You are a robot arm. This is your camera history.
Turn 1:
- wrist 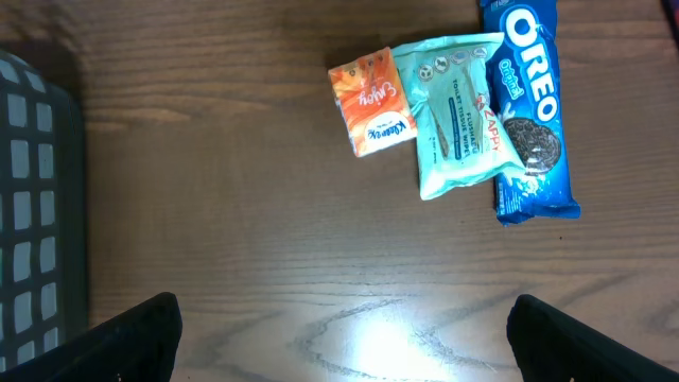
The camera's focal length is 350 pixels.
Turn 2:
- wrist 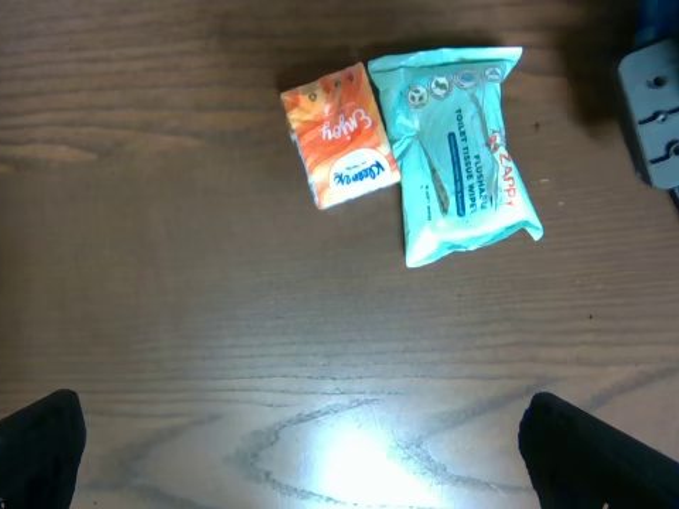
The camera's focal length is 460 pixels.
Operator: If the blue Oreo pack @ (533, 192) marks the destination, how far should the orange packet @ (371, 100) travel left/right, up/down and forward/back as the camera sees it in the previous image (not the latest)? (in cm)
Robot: 12.5 cm right, 7.2 cm down, 0.5 cm back
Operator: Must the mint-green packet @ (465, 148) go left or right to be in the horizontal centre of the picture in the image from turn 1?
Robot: Left
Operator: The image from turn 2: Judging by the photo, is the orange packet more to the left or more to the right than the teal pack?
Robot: Left
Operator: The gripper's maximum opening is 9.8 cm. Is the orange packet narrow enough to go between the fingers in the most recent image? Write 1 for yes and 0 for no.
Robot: 1
